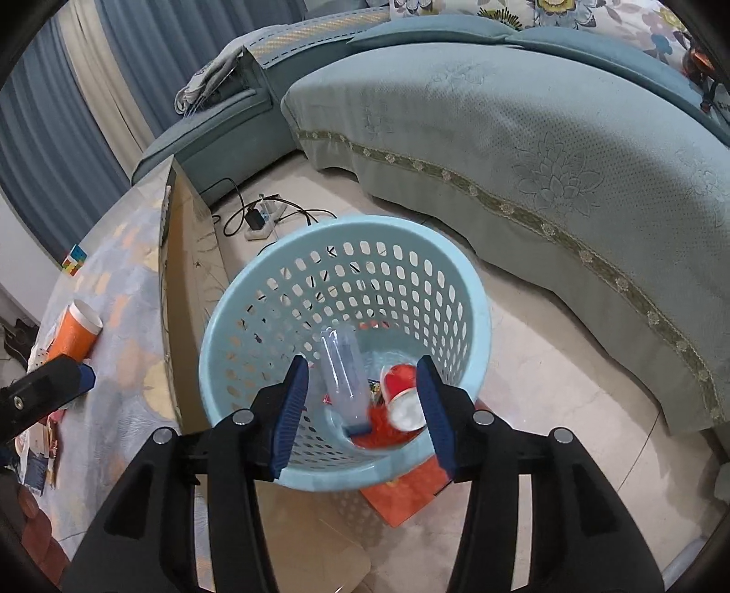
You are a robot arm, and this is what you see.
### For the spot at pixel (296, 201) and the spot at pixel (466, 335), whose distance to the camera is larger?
The spot at pixel (296, 201)

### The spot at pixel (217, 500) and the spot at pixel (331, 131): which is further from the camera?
The spot at pixel (331, 131)

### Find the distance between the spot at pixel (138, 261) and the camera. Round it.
28 centimeters

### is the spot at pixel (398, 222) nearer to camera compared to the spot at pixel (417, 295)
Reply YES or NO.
YES

